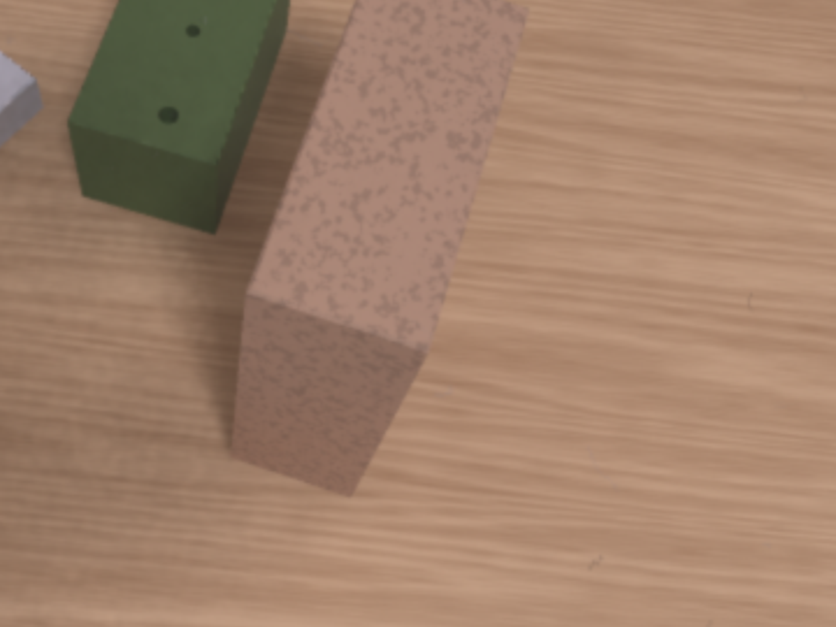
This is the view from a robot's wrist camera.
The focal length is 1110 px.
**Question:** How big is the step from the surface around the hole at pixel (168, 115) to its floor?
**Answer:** around 7 mm

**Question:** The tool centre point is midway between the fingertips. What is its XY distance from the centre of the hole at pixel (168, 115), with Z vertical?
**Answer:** around 172 mm

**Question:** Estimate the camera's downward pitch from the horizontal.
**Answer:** around 65 degrees

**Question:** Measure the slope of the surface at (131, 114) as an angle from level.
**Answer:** around 0 degrees

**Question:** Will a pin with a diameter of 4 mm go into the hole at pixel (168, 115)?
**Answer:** yes

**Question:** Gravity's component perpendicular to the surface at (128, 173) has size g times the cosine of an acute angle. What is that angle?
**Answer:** around 90 degrees

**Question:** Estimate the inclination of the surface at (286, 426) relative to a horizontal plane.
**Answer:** around 90 degrees

